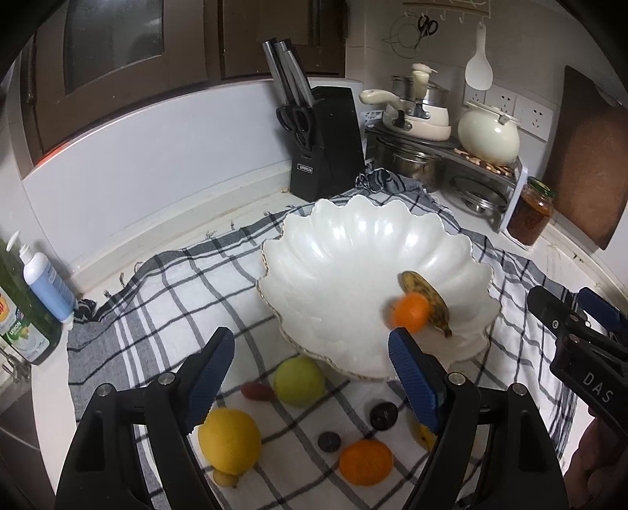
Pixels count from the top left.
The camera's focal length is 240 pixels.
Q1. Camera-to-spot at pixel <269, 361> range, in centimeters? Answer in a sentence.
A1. Its depth is about 24.6 cm.

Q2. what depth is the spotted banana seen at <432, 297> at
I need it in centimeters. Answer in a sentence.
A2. I'd estimate 25.9 cm.

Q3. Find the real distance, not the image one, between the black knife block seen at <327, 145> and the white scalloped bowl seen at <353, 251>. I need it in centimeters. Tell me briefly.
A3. approx 20.4 cm

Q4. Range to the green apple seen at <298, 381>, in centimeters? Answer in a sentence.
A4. It's about 19.3 cm away.

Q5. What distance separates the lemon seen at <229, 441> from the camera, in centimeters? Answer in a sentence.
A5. It's roughly 14.3 cm from the lens.

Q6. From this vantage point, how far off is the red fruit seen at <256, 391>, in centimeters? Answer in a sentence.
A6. I'd say 20.7 cm.

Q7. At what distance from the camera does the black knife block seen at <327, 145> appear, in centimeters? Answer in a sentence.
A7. Its depth is about 39.9 cm.

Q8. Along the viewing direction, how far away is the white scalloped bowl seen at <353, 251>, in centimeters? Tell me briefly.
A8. Looks like 35.5 cm.

